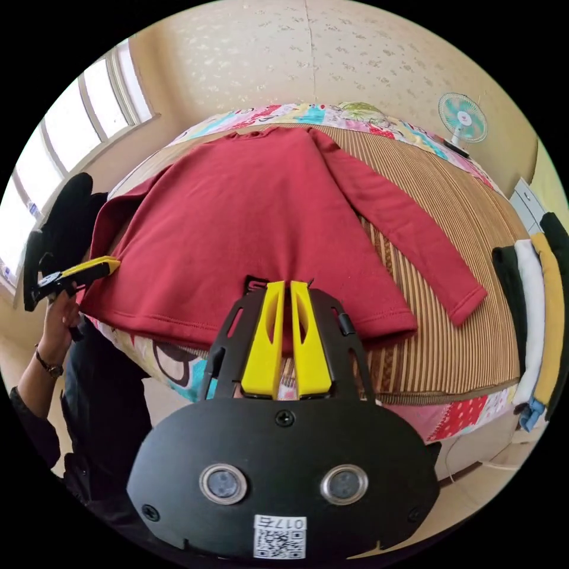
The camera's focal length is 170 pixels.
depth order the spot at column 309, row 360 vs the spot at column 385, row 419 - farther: The spot at column 309, row 360.
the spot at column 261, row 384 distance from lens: 6.0 cm.
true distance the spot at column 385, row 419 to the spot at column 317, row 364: 3.7 cm.
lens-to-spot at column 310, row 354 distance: 7.2 cm.
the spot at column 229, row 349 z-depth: 7.3 cm.
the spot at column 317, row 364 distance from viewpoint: 6.8 cm.
